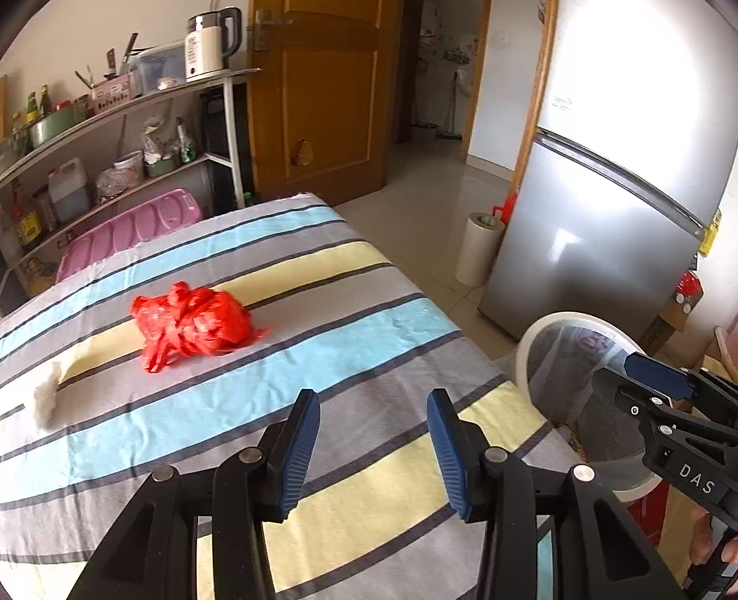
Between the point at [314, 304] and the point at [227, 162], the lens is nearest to the point at [314, 304].
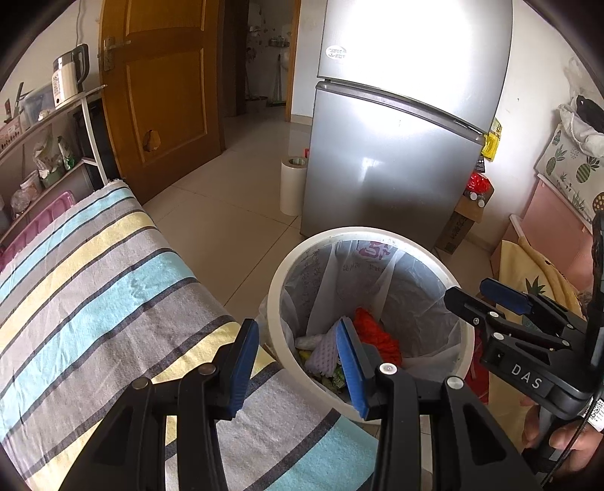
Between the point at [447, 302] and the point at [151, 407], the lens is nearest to the point at [151, 407].
